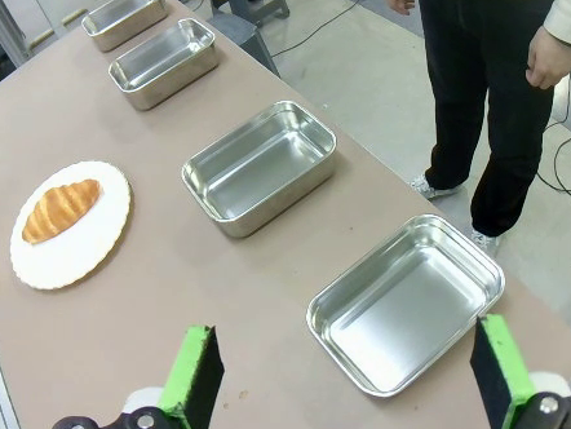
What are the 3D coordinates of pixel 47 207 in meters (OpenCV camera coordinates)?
(-0.362, -0.009, 0.645)

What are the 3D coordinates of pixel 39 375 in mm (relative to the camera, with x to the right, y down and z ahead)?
(-331, 213, 538)

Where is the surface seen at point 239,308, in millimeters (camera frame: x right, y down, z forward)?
(-54, 109, 534)

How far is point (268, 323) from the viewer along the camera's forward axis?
51.6 cm

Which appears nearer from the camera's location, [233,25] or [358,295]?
[358,295]

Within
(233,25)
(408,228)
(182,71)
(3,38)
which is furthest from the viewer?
(3,38)

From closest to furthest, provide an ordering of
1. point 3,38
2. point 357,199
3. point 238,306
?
point 238,306 → point 357,199 → point 3,38

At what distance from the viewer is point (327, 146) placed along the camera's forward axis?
1.931ft

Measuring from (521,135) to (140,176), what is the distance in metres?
0.85

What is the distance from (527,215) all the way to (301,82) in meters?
1.18

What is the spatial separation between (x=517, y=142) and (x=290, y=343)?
829 millimetres

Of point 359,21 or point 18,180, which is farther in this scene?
point 359,21

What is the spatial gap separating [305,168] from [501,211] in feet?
2.98

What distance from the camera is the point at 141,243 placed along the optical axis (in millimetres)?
616

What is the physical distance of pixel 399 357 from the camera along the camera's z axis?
1.508ft

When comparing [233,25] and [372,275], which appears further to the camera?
[233,25]

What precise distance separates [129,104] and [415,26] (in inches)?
72.35

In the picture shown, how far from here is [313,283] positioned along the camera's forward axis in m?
0.53

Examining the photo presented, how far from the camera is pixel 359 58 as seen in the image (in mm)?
2125

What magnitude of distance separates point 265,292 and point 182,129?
0.32 meters

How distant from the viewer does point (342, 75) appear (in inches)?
81.74

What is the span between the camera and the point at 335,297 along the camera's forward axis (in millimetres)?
477

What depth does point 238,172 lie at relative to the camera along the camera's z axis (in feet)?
2.10
